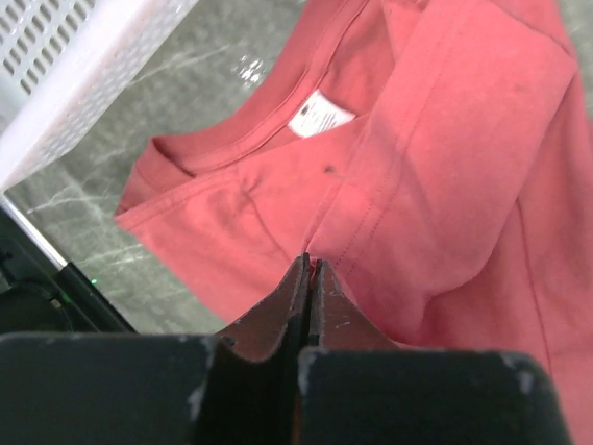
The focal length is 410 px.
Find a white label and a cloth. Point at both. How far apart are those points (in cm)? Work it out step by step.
White label: pixel (318, 115), depth ≈ 23.0 cm
Cloth: pixel (473, 211), depth ≈ 19.8 cm
Gap across the image ≈ 9.4 cm
Depth gap = 23.0 − 19.8 = 3.2 cm
Total distance = √(gap across the image² + depth gap²) = √(9.4² + 3.2²) = 9.9 cm
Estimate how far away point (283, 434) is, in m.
0.065
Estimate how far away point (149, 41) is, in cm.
20.7
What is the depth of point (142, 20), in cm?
13.8
